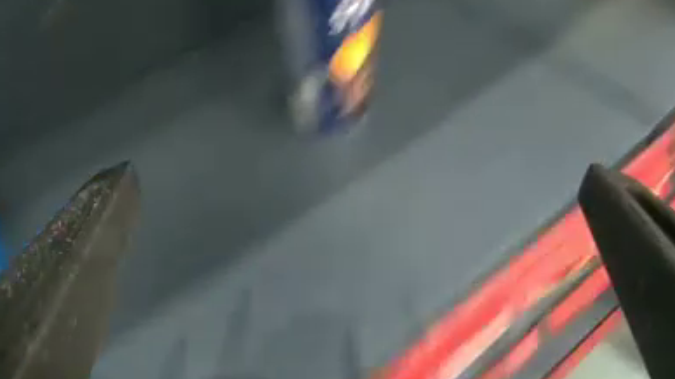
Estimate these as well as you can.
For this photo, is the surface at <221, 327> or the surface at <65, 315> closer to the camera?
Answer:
surface at <65, 315>
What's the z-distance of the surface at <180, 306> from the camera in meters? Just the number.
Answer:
0.376
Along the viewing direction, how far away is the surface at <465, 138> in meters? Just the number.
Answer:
0.454
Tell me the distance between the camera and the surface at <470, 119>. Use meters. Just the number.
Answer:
0.465
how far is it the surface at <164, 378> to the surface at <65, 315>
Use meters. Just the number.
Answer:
0.288
